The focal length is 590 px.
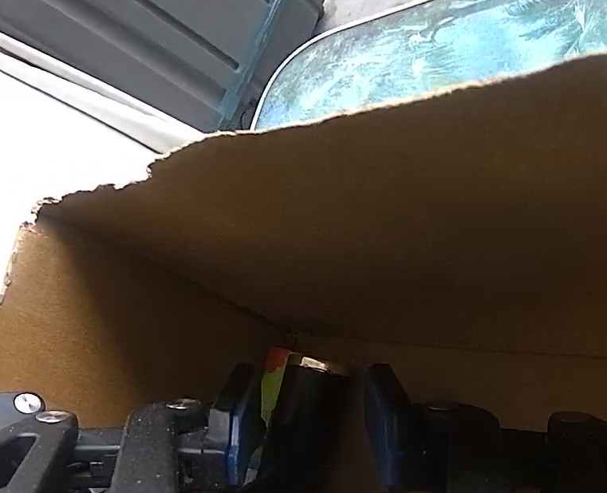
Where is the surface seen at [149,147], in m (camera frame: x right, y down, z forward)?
(-0.229, -0.147, 0.865)

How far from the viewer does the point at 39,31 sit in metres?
0.76

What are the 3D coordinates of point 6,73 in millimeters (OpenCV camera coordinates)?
(-389, -224, 695)

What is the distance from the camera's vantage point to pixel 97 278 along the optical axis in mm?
160

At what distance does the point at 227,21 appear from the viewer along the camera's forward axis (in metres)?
1.01

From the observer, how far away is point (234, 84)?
1015 millimetres

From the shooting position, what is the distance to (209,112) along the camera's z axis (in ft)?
3.22

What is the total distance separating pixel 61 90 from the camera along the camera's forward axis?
2.471ft

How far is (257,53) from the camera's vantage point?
104.5 centimetres

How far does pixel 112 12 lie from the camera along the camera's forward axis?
834mm

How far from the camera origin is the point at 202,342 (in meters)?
0.18
